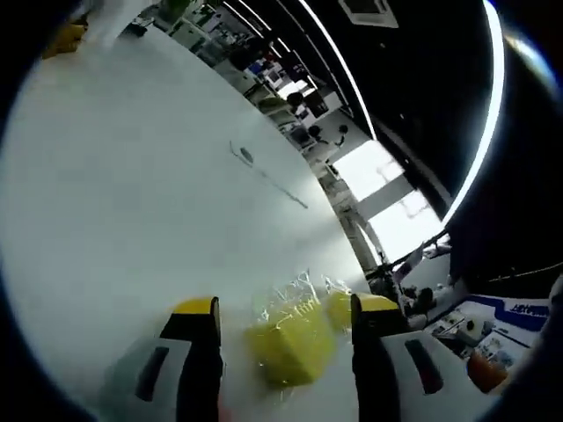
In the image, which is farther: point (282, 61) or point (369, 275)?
point (282, 61)

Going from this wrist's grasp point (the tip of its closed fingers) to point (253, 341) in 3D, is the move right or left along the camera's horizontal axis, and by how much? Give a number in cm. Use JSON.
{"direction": "left", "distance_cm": 2.6}

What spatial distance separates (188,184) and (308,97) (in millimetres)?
3670

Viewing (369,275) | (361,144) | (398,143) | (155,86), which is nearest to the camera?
(155,86)

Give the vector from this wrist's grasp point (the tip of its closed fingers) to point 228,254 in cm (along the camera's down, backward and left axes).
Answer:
(-0.7, -5.5, 5.5)

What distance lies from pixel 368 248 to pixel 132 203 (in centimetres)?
231.7

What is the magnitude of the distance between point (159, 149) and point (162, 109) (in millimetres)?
91

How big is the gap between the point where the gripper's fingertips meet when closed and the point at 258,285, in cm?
7.6

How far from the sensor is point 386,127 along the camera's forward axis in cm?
416.0

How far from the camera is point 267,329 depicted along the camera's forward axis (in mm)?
131

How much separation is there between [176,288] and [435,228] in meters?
5.307

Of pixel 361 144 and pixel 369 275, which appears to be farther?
pixel 361 144

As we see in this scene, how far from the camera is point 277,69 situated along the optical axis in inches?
100.50

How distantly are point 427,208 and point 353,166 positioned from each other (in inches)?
102.00

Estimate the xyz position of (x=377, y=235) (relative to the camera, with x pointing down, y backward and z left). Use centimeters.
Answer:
(61.8, -438.1, -239.2)

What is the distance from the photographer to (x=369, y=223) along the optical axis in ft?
14.812

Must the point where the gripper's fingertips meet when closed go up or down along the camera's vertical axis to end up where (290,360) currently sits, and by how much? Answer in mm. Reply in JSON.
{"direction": "down", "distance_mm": 69}

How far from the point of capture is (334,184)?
4684 mm

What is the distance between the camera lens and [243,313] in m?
0.149

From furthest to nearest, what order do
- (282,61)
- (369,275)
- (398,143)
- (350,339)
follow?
(398,143), (282,61), (369,275), (350,339)

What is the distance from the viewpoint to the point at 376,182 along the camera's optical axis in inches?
190.17

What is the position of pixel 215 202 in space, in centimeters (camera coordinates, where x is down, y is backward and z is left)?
(-1.0, -20.7, 8.1)

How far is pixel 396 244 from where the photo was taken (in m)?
4.059

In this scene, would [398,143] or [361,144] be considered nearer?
[398,143]

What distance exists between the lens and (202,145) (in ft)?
0.800

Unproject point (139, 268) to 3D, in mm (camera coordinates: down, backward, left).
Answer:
(39, -92, 98)

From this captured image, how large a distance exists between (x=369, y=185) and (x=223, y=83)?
5093 mm
